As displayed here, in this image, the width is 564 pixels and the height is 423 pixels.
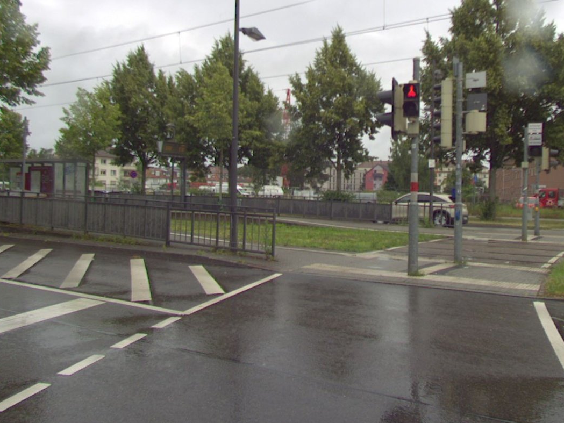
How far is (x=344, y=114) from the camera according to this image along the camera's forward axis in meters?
35.1

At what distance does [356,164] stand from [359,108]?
21.8ft

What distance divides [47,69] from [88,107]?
14.5 m

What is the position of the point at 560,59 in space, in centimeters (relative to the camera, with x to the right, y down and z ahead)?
(1466, -775, 2751)

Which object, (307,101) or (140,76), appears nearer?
(307,101)

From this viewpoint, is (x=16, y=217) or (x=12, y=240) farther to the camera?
(x=16, y=217)

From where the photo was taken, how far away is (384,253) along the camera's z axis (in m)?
12.6

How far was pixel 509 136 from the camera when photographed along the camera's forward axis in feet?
97.5

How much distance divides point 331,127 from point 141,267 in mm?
27462

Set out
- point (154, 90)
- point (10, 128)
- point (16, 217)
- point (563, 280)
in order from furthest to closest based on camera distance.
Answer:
point (154, 90) → point (10, 128) → point (16, 217) → point (563, 280)

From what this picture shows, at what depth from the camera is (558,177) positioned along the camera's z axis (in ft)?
258

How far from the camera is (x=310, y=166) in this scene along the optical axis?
37995 mm

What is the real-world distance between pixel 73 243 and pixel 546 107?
88.9 feet

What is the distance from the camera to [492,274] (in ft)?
29.7

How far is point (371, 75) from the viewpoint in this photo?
3556 cm

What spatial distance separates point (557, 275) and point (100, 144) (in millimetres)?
27556

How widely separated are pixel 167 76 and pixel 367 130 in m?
21.3

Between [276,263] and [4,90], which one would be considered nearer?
[276,263]

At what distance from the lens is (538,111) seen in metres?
29.3

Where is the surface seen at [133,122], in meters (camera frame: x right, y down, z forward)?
(-13.06, -7.65, 47.17)

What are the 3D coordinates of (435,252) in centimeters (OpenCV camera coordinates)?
(372, 97, 1298)

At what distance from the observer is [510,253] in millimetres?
13090

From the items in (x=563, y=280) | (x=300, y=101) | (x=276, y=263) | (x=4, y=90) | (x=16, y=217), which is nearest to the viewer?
(x=563, y=280)
